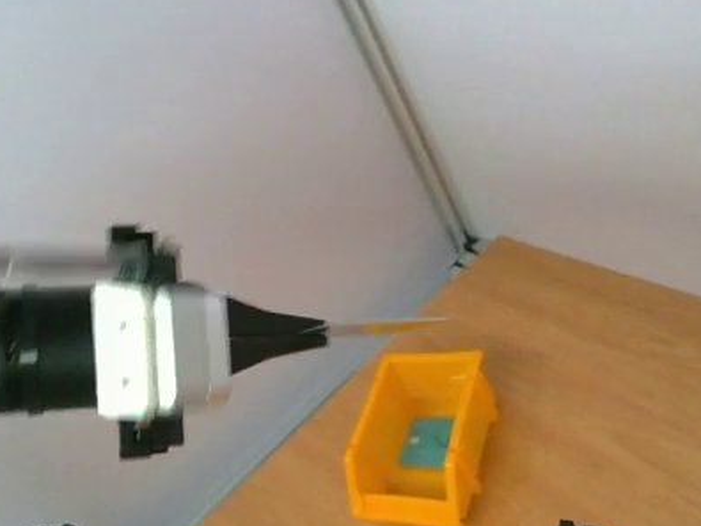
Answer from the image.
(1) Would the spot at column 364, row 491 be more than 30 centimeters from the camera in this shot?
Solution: yes
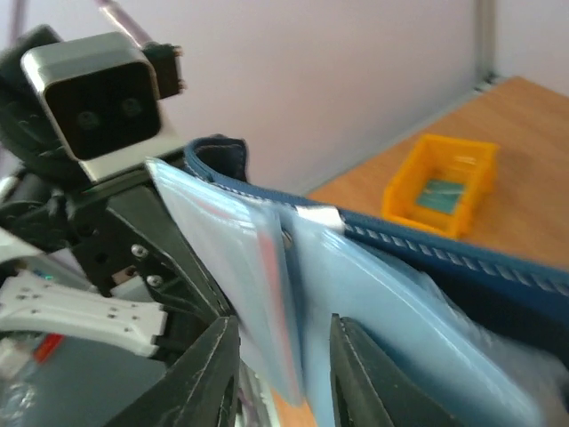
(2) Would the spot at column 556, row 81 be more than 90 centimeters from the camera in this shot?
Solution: no
